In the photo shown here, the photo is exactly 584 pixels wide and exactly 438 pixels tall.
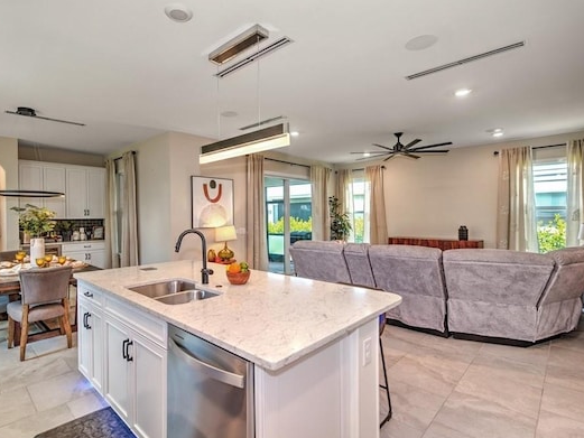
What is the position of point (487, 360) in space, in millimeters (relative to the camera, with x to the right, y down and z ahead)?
(1829, 1335, 3133)

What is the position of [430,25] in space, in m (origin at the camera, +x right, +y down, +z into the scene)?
(0.97, -1.37, 2.33)

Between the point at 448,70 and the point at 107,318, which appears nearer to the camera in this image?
the point at 107,318

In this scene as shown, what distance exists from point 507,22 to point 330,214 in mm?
6018

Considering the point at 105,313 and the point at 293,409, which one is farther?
the point at 105,313

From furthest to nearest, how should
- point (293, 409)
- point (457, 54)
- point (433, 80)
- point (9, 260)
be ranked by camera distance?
1. point (9, 260)
2. point (433, 80)
3. point (457, 54)
4. point (293, 409)

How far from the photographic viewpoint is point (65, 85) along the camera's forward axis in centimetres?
307

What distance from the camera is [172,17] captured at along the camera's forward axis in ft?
6.81

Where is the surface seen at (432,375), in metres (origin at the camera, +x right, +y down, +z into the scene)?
(1.19, 1.35, 2.82)

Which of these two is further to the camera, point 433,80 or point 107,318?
point 433,80

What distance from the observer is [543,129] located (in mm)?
5478

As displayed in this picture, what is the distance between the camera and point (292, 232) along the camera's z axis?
7517 mm

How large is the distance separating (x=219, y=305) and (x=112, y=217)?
551 centimetres

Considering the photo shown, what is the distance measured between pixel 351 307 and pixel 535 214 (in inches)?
234

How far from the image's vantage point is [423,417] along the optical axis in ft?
7.42

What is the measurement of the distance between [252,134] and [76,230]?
18.8 feet

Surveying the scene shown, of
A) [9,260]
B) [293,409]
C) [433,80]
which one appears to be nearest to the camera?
[293,409]

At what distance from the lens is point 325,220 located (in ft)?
25.8

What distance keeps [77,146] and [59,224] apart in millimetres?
1600

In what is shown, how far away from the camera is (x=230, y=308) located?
67.1 inches

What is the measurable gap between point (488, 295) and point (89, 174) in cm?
691

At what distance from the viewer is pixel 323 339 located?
4.25ft

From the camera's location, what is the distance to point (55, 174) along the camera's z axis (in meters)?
5.70
